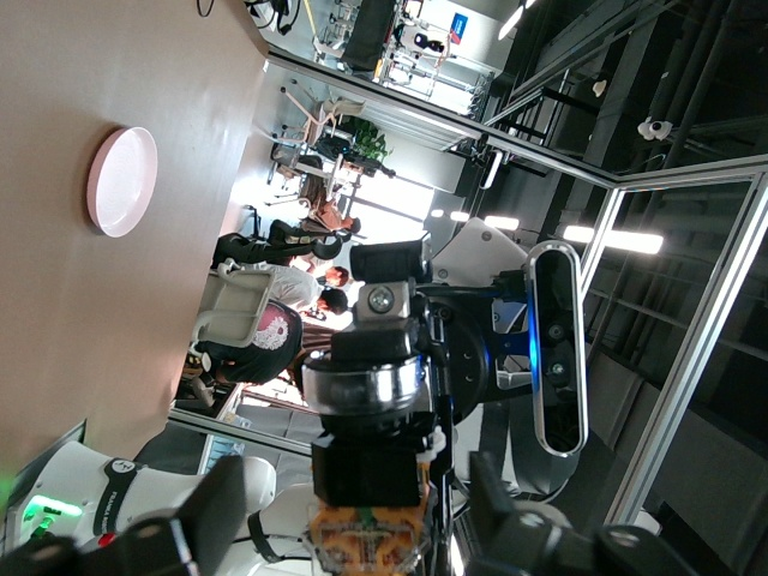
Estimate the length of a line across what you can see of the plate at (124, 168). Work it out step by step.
True size ≈ 17.9 cm
Opposite edges: (110, 235), (132, 127)
Size in pixels = √((132 − 110)² + (235 − 127)²) = 110 px
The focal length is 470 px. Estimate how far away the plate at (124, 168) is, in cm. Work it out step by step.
Distance = focal length × true size ÷ size in pixels = 470 × 17.9 ÷ 110 = 76.5 cm
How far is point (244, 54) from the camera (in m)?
1.18
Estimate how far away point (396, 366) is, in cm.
18.7
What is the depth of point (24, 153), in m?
0.55
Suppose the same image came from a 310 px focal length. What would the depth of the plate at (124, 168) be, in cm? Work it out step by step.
Distance = focal length × true size ÷ size in pixels = 310 × 17.9 ÷ 110 = 50.4 cm
